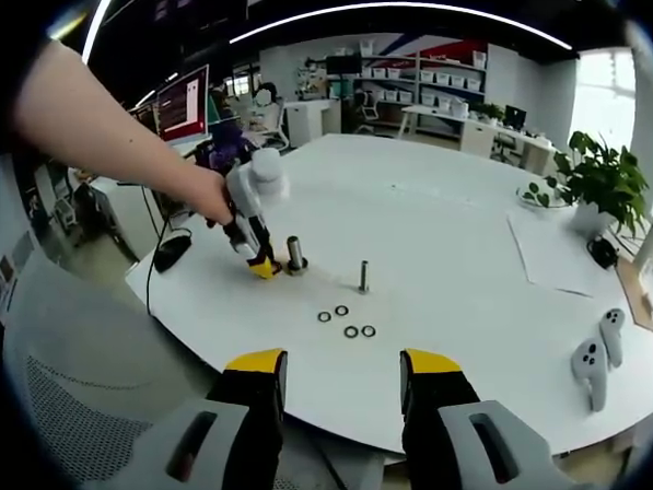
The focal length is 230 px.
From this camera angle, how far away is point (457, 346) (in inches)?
10.04

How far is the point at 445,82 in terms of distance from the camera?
3545 millimetres

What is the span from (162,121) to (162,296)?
0.755 m

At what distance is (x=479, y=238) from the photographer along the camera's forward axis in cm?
42.2

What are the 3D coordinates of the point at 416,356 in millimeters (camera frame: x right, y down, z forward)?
(41, 51, 92)

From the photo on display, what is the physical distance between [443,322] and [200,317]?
0.373 meters

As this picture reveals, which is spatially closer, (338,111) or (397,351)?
(397,351)

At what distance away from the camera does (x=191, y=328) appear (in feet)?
1.008

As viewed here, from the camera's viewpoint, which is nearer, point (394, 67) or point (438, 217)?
point (438, 217)

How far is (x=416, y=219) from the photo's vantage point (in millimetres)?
491

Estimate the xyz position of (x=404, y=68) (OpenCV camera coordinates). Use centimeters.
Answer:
(168.3, -398.6, 386.8)

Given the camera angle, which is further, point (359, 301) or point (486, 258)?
point (486, 258)

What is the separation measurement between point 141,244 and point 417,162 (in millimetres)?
2257

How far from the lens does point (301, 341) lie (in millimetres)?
288

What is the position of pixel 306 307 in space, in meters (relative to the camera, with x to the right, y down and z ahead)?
(-0.029, 0.092, 0.332)

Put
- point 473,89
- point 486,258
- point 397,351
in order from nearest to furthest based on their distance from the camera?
point 397,351
point 486,258
point 473,89

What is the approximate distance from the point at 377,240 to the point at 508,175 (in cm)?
78.3

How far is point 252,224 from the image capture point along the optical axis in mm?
326

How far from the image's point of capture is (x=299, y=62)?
13.922 feet

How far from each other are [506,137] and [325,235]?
175.37 inches

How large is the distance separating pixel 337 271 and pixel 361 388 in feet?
0.649

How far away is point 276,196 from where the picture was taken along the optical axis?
27.2cm

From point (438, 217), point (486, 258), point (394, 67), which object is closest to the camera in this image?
point (486, 258)
